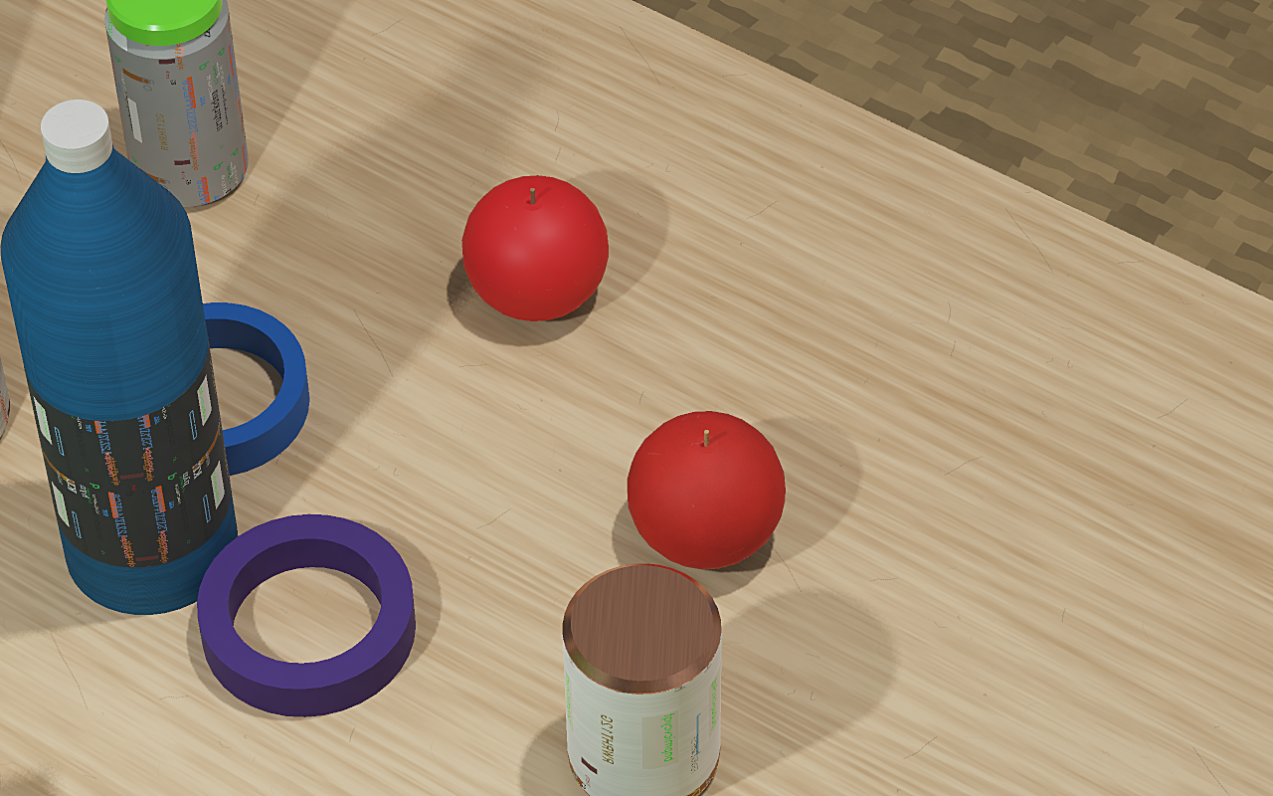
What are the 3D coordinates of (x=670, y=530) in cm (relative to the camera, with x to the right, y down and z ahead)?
(1.7, 6.5, 185.7)

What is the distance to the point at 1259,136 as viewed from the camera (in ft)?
10.42

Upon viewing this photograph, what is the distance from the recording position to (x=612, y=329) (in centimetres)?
200.1

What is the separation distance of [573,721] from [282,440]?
0.26 m

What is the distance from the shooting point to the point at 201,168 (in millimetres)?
2031

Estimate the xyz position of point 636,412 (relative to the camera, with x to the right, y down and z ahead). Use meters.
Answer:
(0.000, 0.008, 1.965)

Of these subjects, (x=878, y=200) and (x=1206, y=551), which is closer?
(x=1206, y=551)

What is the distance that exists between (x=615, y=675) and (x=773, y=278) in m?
0.36

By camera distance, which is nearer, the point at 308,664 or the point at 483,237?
the point at 308,664

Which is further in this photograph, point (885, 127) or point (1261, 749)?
point (885, 127)

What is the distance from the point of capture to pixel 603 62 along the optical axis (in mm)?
2126

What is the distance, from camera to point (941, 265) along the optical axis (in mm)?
2027

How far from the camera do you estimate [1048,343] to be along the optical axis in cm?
199.2

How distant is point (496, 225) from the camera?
1.96m

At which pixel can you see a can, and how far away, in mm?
(642, 683), 1724 mm

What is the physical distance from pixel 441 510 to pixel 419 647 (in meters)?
0.09

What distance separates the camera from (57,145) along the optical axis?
1.67 metres

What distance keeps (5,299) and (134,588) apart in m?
0.23
